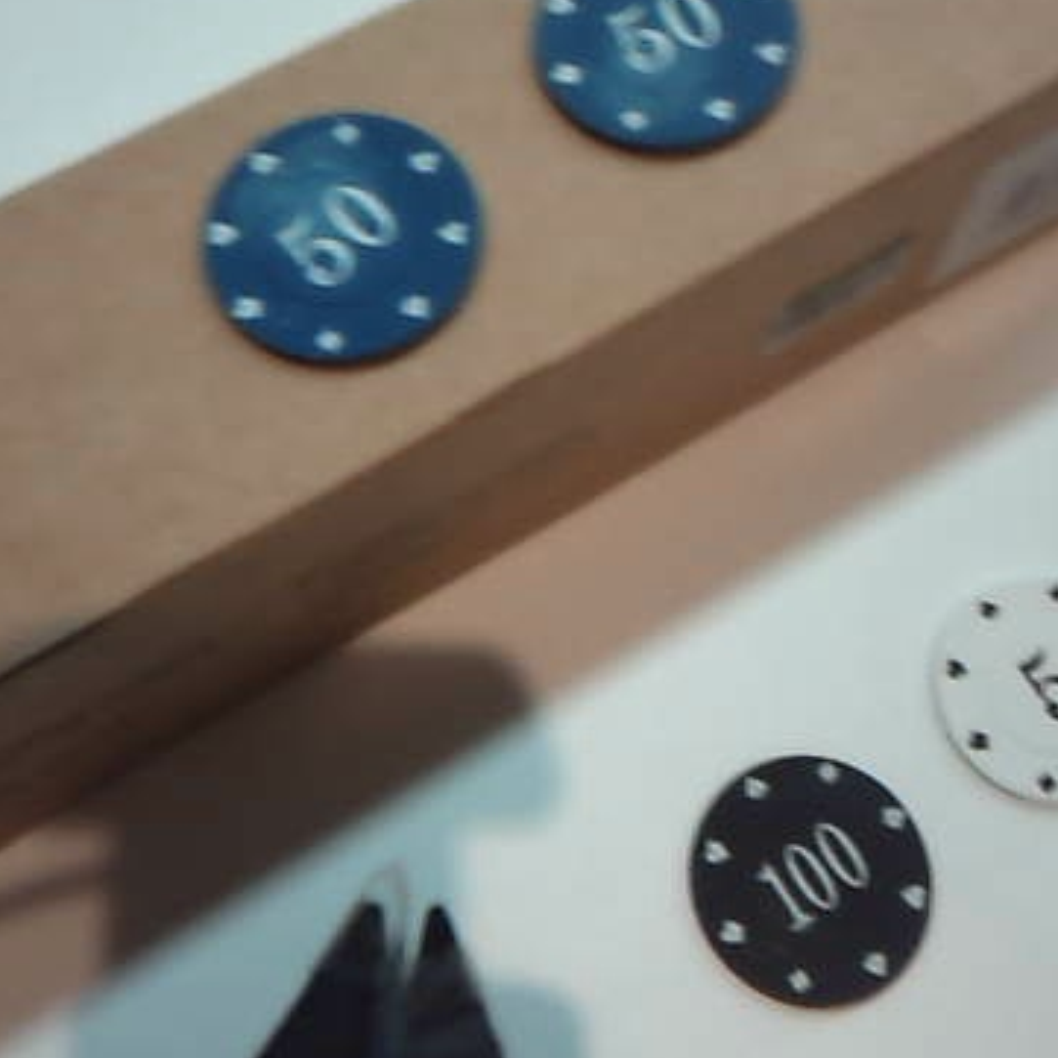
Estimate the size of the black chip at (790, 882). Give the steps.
True size ~ 3.9 cm
Endpoints: (693, 882), (930, 882)
Size in the image = 930 - 693 = 237 px
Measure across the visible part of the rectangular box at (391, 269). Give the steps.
True size ~ 8.7 cm
Endpoints: (273, 69), (541, 523)
Size in the image = sqrt((541 - 273)**2 + (523 - 69)**2) = 527 px
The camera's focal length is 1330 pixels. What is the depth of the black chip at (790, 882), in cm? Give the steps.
Depth = focal length * true size / size in the image = 1330 * 3.9 / 237 = 21.9 cm
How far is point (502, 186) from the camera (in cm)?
18.7
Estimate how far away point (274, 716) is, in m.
0.228
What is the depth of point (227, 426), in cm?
17.5
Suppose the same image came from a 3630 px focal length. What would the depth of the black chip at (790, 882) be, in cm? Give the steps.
Depth = focal length * true size / size in the image = 3630 * 3.9 / 237 = 59.7 cm
